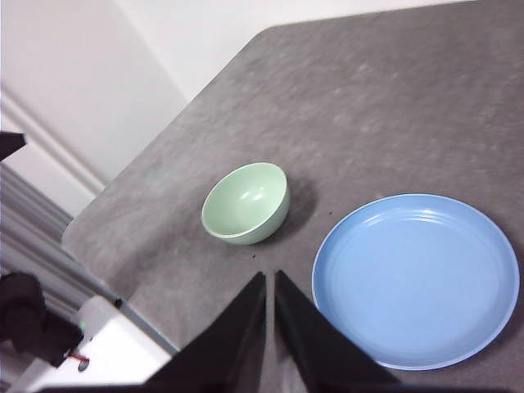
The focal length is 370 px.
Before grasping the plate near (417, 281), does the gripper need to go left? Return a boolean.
false
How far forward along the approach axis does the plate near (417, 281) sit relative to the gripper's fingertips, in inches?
8.9 in
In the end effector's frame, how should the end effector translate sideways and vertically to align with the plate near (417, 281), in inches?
right: 6.1 in / down: 6.0 in
